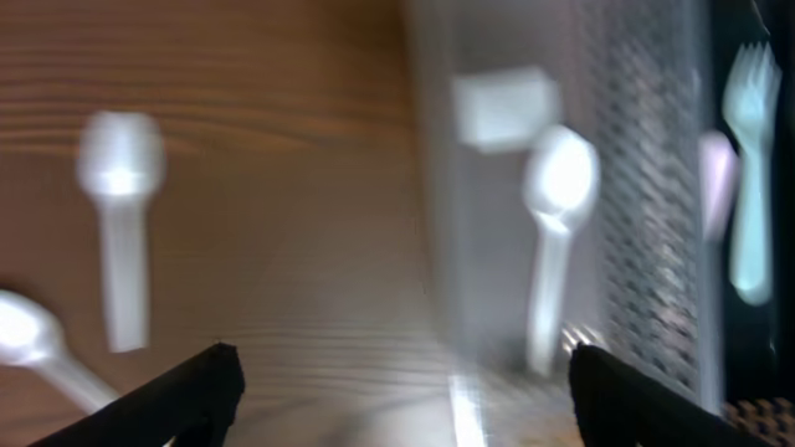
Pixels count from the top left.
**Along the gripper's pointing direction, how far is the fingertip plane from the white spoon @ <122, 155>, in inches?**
7.8

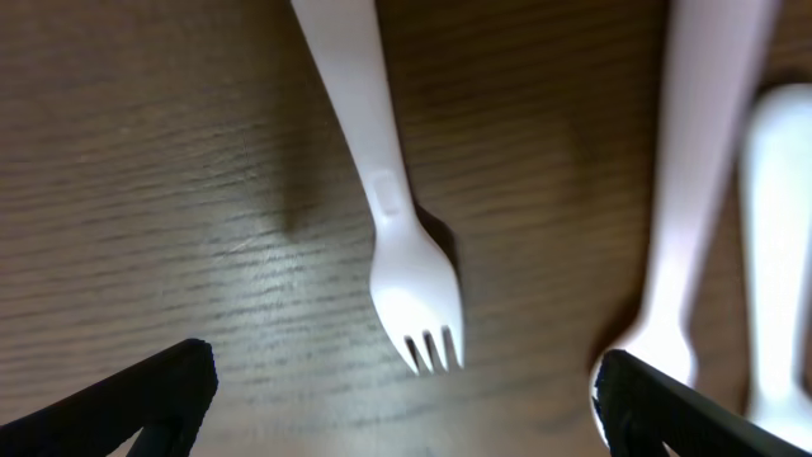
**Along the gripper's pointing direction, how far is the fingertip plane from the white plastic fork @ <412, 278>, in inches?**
1.5

